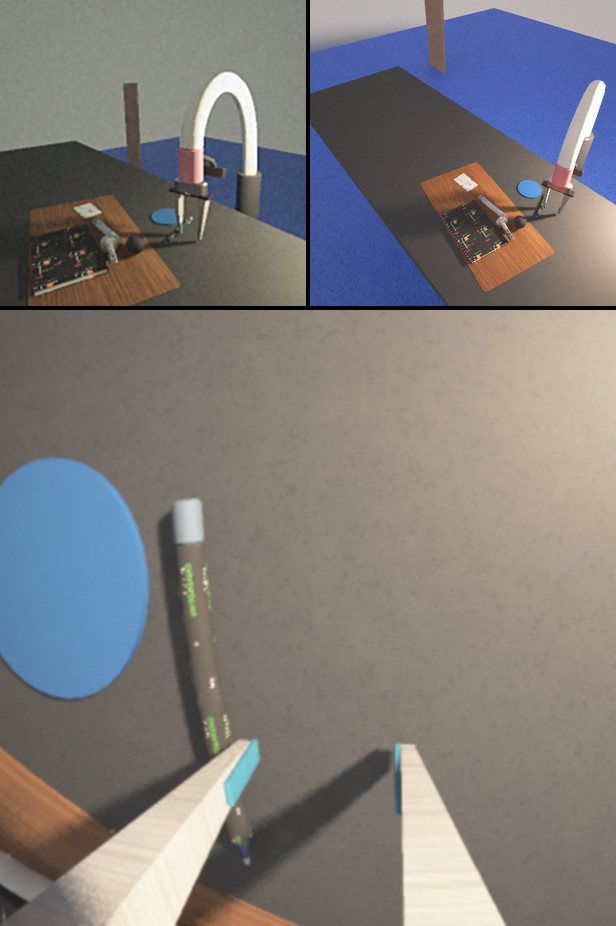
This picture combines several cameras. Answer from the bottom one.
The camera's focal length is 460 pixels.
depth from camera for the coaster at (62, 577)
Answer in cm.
Around 15.4 cm.
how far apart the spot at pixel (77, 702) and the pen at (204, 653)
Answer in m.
Around 0.070 m.
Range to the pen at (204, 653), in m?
Around 0.144 m.
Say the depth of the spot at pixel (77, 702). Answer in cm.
Around 16.9 cm.
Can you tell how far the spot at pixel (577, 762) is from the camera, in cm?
Around 13.9 cm.
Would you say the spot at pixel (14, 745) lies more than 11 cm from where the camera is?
Yes.
